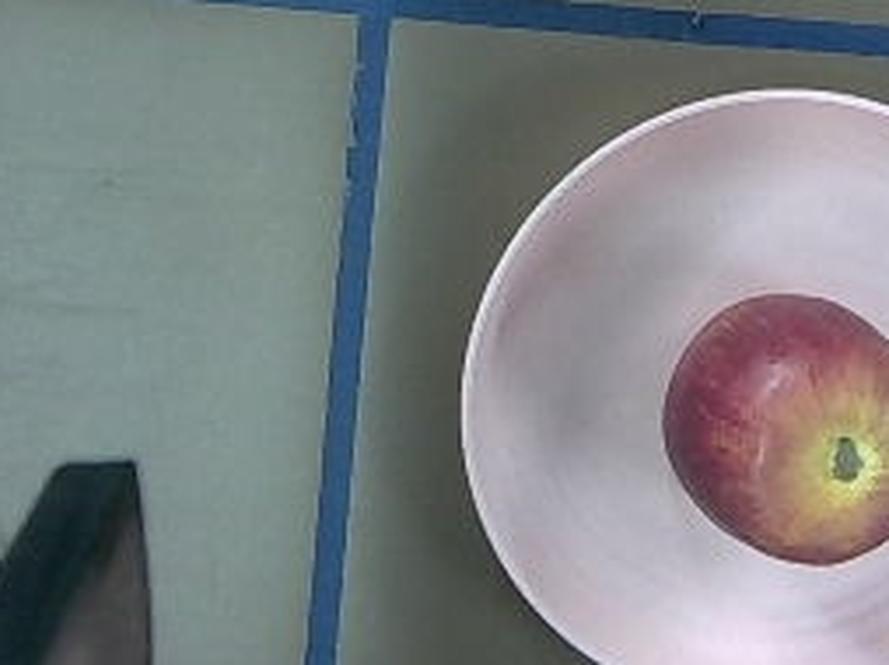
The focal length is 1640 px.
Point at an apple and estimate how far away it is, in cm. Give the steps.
Position in the image: (796, 428)
Endpoints: (733, 530), (868, 326)
Size in the image = sqrt((868 - 733)**2 + (530 - 326)**2) = 245 px
Real size ~ 7.1 cm
Depth = focal length * real size / size in the image = 1640 * 7.1 / 245 = 47.5 cm
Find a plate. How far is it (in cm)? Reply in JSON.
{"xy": [575, 327], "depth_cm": 51.8}
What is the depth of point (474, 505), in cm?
52.9
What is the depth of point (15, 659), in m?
0.112
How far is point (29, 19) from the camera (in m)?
0.501
